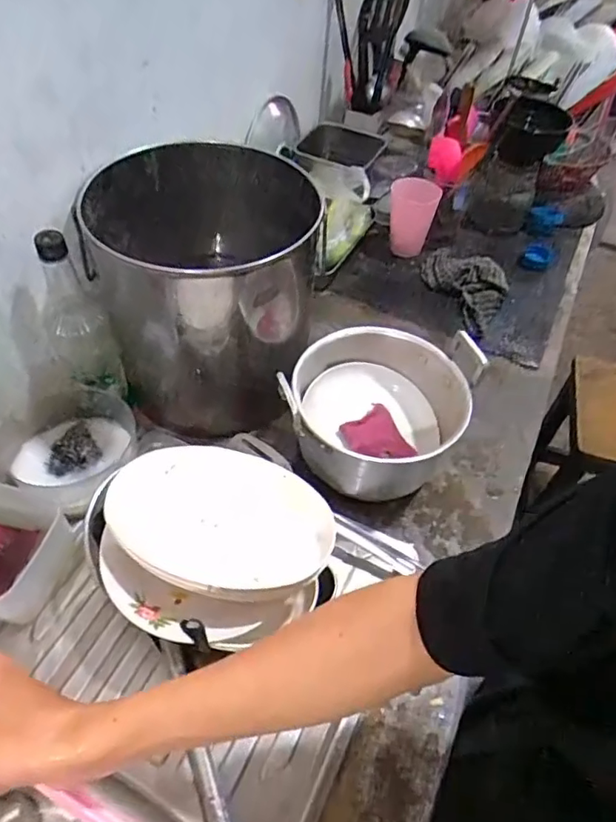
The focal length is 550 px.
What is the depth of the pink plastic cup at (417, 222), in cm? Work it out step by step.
Endpoints: (422, 178), (394, 255)
Actual size ≈ 14.8 cm
Apparent size = √((422 - 394)² + (255 - 178)²) = 82 px
Distance from the camera = focal length × actual size / apparent size = 550 × 14.8 / 82 = 99.3 cm
